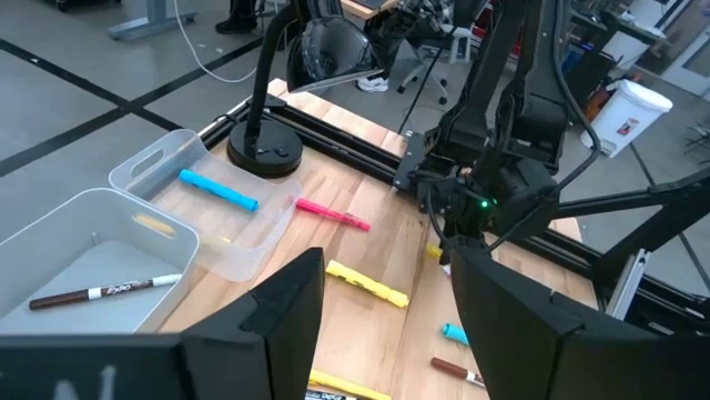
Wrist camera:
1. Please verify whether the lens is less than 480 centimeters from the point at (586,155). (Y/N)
Y
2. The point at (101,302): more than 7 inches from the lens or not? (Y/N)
Y
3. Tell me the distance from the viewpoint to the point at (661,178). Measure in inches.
135.1 inches, roughly.
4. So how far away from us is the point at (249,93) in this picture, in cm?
Close to 232.7 centimeters.
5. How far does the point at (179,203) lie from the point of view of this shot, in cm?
Roughly 49.7 centimeters from the viewpoint.
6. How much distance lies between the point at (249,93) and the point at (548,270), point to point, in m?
Approximately 2.147 meters.
